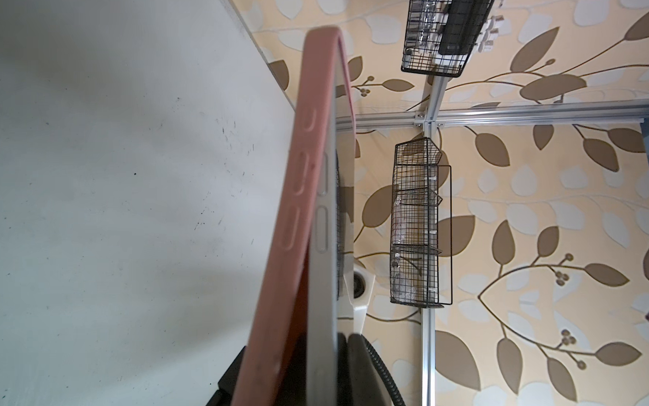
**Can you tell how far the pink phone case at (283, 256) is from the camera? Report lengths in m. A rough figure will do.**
0.06 m.

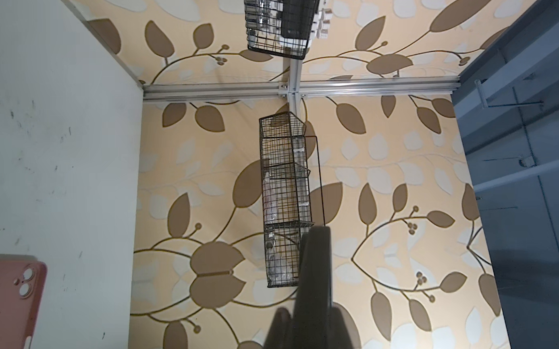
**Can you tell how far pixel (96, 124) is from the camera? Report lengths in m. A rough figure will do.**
0.56 m.

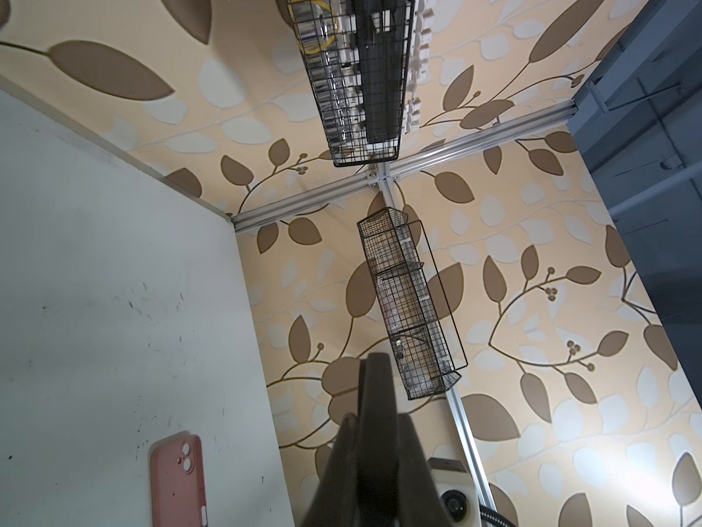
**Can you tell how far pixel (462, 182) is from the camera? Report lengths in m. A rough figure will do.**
0.77 m.

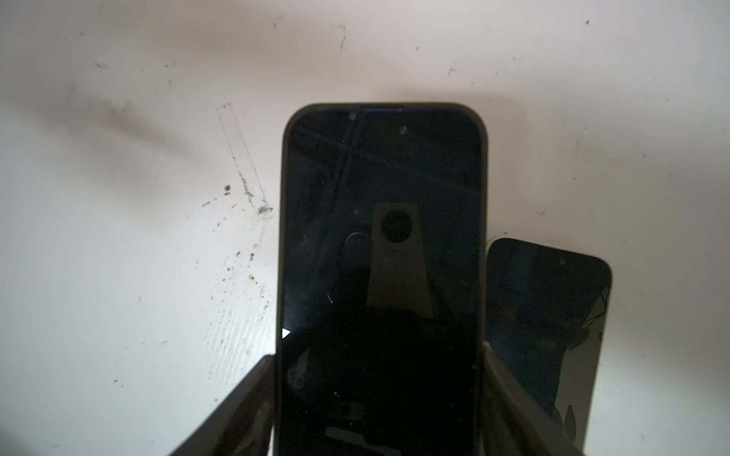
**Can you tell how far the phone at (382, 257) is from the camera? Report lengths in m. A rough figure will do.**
0.09 m.

